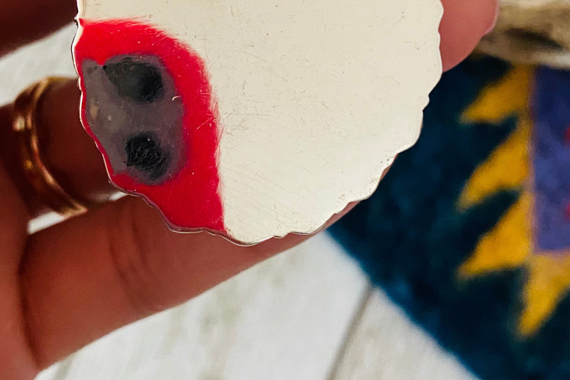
Q1. Along the viewing direction, how far away is the gold ring @ <34, 153>?
(a) 0.184 m (b) 0.092 m
A1. a

Q2. Distance of the silver pendant @ <252, 10> from the lens?
(a) 0.146 m (b) 0.068 m
A2. a

